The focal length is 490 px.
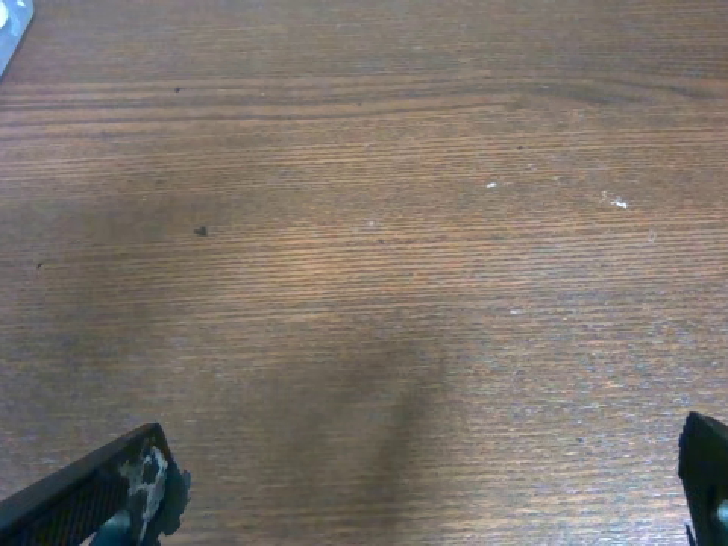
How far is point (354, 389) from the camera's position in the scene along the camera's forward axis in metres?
0.182

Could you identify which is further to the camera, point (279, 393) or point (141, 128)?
point (141, 128)

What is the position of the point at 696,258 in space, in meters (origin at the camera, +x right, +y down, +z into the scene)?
(0.139, -0.006, 0.193)

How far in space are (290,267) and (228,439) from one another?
69 millimetres

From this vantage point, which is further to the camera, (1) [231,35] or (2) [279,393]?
(1) [231,35]

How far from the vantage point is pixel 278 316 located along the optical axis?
7.76 inches

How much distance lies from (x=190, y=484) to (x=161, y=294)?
0.075m

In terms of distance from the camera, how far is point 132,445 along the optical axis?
0.084 meters

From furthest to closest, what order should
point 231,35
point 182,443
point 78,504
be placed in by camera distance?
point 231,35 > point 182,443 > point 78,504

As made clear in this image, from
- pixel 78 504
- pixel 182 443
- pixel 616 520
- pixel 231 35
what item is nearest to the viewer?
pixel 78 504

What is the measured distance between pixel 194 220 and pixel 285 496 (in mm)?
120

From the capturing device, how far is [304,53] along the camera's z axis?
26.3cm

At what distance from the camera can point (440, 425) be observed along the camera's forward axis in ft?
0.569

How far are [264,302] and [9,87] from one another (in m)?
0.189

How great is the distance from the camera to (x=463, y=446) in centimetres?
17.0

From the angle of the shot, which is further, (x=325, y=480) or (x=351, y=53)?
(x=351, y=53)

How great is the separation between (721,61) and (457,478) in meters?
0.251

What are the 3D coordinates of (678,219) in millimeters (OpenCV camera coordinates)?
(137, -23, 202)

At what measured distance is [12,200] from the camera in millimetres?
232

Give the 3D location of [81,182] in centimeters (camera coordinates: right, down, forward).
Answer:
(-12.8, -4.1, 23.4)

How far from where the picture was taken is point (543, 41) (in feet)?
0.839

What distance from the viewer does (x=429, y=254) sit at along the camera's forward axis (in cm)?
20.4

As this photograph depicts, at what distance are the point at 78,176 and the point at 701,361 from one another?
27.6 centimetres
